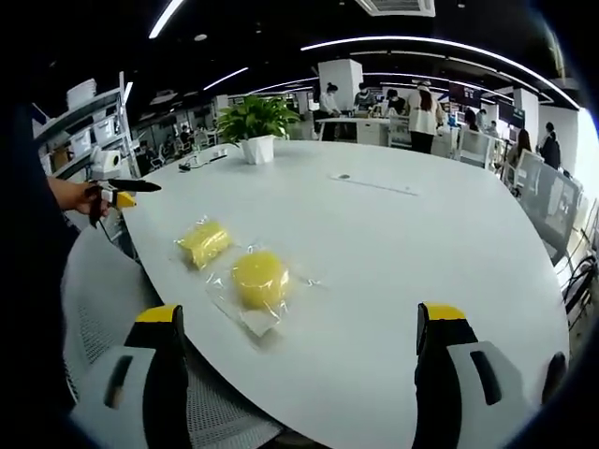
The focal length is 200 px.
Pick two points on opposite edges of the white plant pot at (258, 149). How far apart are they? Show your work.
Physical size ~ 14.0 cm
Edge pixels: (243, 153), (273, 148)
Size in pixels = sqrt((273 - 243)**2 + (153 - 148)**2) = 30 px
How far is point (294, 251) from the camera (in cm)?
34.6
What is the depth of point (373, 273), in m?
0.279
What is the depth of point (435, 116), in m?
1.850
